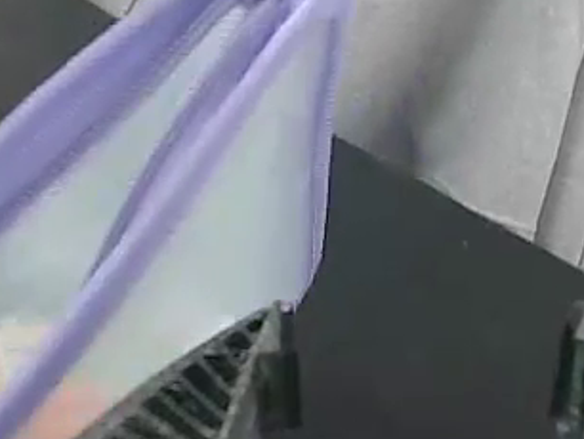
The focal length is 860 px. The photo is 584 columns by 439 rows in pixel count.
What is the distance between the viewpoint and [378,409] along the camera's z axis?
38.2 cm

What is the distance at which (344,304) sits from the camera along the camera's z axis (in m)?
0.428

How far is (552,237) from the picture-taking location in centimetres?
67.1

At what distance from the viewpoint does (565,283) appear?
49.0 cm

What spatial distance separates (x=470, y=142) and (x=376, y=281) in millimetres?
265

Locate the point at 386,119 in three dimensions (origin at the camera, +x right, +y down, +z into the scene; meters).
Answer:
(0.076, -0.081, 0.693)

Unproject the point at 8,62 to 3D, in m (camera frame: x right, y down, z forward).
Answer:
(-0.164, -0.092, 0.514)

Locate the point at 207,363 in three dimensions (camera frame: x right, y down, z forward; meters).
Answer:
(-0.011, 0.020, 0.121)

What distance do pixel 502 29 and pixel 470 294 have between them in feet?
0.874

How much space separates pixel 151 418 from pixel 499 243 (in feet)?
1.374

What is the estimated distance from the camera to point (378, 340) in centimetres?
41.5

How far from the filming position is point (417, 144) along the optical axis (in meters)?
0.688

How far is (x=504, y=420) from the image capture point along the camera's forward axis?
0.395 meters

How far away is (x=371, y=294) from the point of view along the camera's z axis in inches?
17.28

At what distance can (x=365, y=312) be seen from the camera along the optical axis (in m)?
0.428
